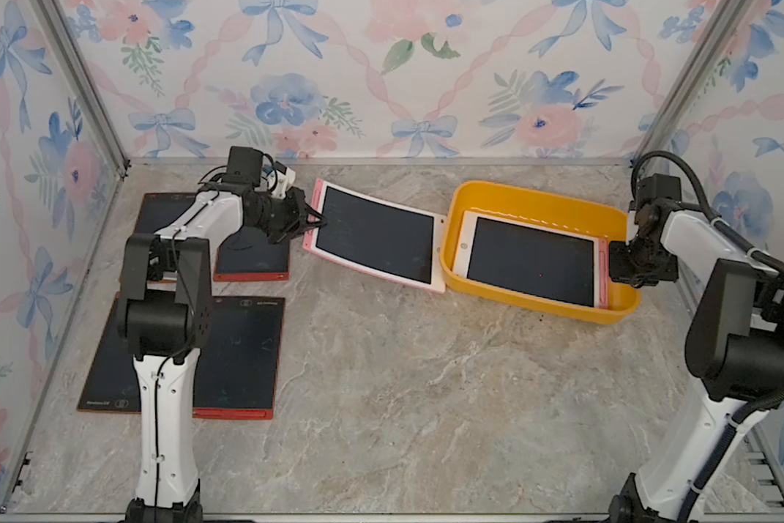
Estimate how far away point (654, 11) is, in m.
0.99
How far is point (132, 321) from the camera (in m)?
0.61
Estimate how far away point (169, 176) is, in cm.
120.4
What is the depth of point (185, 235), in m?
0.65
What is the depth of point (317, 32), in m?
1.03
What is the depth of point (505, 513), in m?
0.79
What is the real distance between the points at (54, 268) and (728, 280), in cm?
102.9
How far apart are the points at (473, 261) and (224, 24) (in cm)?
64.6
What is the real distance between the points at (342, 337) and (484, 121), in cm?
56.6
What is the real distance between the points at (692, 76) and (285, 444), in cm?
100.8
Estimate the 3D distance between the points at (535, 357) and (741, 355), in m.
0.42
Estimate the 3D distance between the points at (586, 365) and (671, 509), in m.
0.31
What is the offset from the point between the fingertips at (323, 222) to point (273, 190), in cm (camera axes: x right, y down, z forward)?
-8.4, -5.5, -8.4
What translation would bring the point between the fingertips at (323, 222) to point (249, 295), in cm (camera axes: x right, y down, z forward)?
-13.8, 13.6, -2.0
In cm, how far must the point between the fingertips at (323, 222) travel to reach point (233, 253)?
19.5
